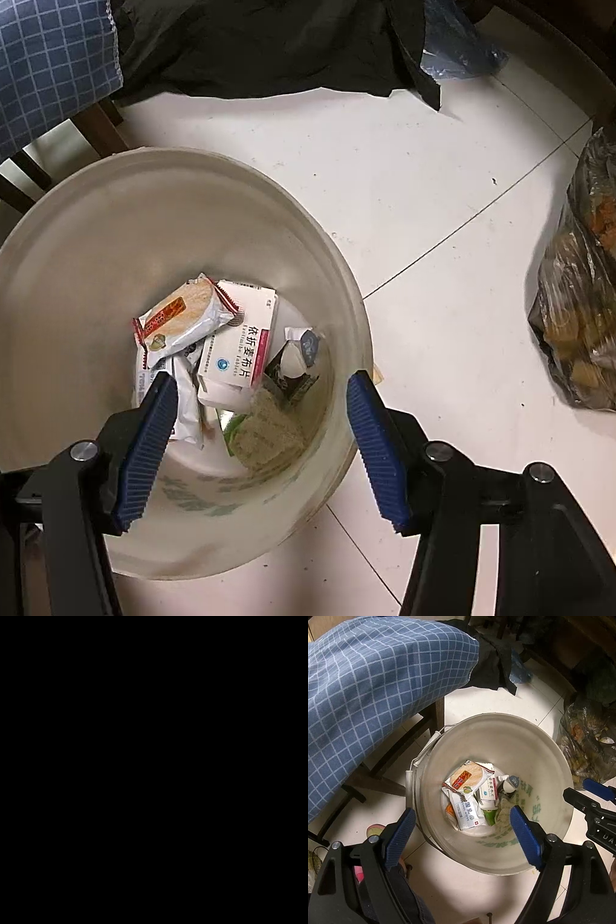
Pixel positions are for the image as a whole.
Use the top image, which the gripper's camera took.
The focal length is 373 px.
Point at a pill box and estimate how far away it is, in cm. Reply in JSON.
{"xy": [246, 356], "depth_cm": 35.7}
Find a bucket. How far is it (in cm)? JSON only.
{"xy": [144, 186], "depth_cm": 24.1}
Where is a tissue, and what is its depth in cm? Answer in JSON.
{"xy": [269, 430], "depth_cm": 30.7}
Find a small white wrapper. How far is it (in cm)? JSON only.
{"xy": [293, 367], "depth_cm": 33.7}
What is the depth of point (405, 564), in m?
0.39
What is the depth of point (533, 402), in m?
0.43
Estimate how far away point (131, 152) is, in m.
0.21
